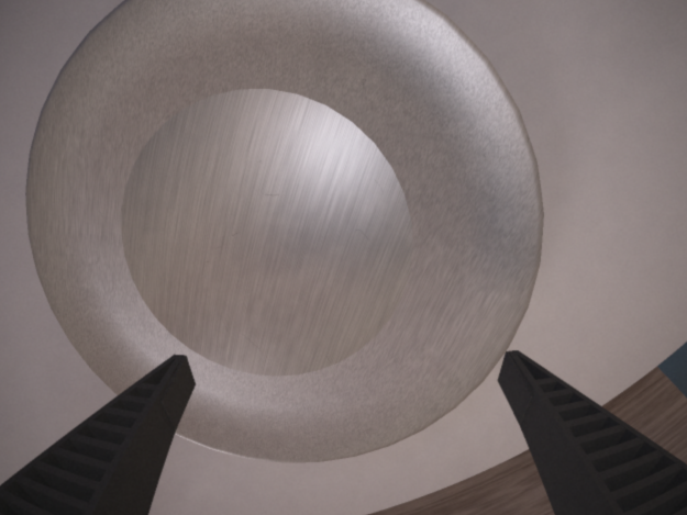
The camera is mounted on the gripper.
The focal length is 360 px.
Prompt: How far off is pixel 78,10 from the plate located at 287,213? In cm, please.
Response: 16.1 centimeters

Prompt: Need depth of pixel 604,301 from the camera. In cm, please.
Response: 17.3 centimeters

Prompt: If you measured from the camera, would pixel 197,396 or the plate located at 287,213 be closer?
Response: the plate located at 287,213

